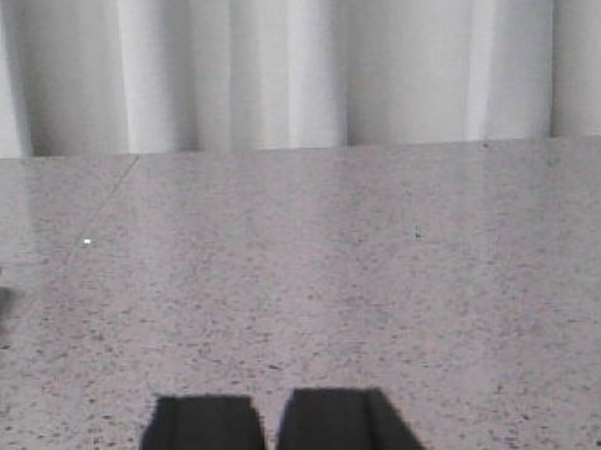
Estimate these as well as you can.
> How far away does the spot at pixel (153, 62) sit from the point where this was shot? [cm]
Approx. 70.6 centimetres
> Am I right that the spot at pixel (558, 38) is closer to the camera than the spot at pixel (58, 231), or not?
No
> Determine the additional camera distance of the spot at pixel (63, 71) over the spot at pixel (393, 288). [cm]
Approx. 27.3 centimetres
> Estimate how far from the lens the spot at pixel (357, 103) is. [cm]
Approx. 73.2 centimetres
